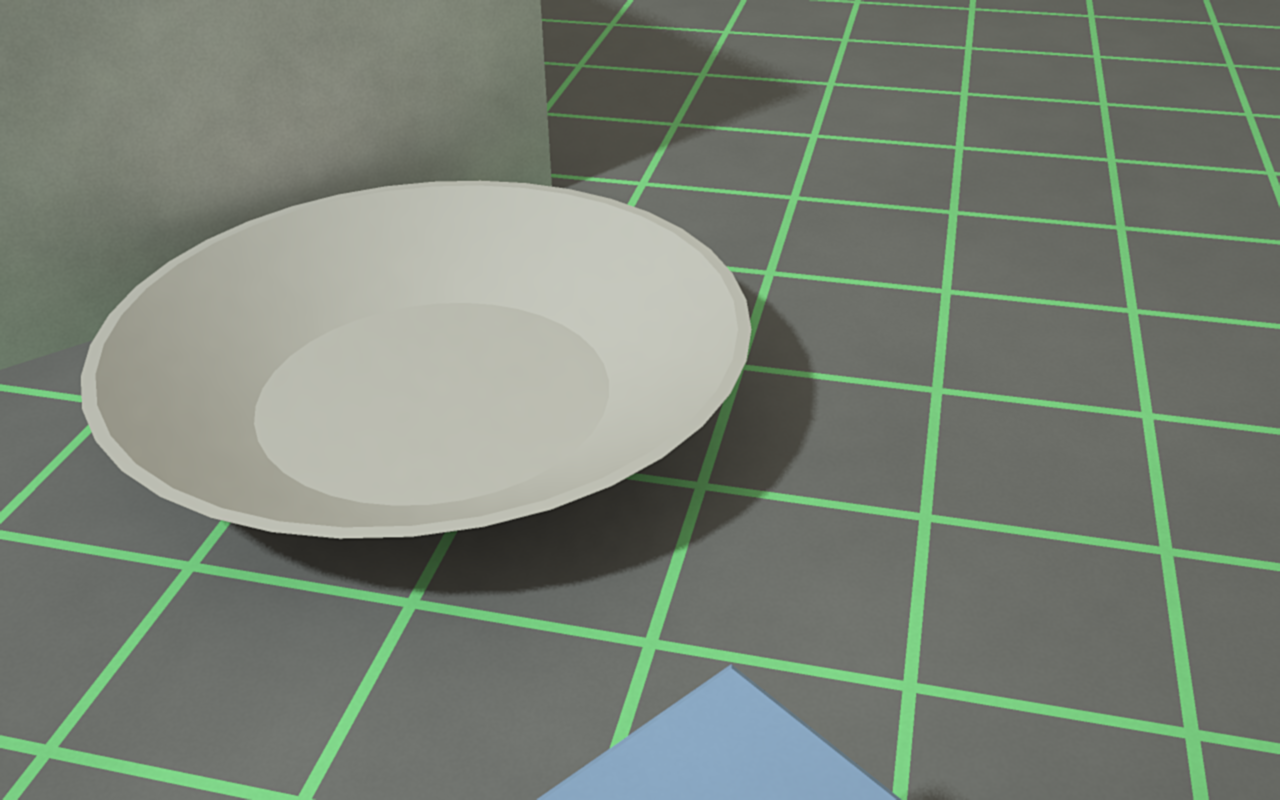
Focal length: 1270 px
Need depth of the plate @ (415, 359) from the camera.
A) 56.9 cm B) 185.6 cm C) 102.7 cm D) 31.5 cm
D) 31.5 cm
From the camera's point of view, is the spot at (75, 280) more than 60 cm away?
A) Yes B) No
B) No
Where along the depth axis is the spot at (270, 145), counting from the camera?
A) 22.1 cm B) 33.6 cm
B) 33.6 cm
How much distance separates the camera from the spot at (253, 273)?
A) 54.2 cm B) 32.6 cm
B) 32.6 cm
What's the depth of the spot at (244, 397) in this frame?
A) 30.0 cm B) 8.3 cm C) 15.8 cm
A) 30.0 cm
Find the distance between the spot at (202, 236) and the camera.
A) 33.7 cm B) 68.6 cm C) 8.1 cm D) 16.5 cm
A) 33.7 cm
